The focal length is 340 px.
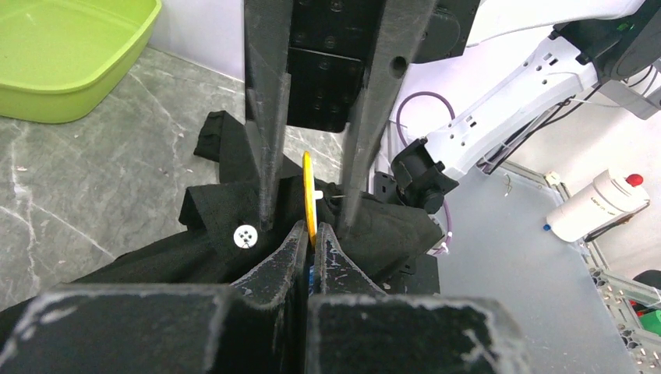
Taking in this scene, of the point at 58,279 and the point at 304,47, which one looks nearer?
the point at 304,47

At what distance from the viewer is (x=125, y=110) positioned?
0.517 m

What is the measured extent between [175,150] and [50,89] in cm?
16.0

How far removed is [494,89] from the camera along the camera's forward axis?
42.0 cm

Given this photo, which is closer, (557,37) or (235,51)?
(557,37)

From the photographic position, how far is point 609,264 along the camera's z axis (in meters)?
0.729

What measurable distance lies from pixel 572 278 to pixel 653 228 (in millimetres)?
679

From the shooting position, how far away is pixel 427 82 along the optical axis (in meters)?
0.707

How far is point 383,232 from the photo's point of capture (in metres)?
0.186

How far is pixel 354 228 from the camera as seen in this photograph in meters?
0.171

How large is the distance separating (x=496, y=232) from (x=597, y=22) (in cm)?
41.1

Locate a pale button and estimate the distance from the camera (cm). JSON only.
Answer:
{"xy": [245, 236], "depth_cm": 16.2}

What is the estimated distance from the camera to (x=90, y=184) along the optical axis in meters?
0.420

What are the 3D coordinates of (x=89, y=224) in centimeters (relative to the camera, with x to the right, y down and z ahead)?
(-28.0, 4.1, 38.8)

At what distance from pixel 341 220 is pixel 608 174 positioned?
732 millimetres

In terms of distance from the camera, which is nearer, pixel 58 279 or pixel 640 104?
pixel 58 279

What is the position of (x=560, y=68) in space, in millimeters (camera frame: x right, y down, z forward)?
(257, -134, 370)

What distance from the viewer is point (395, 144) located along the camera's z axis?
28.53 inches
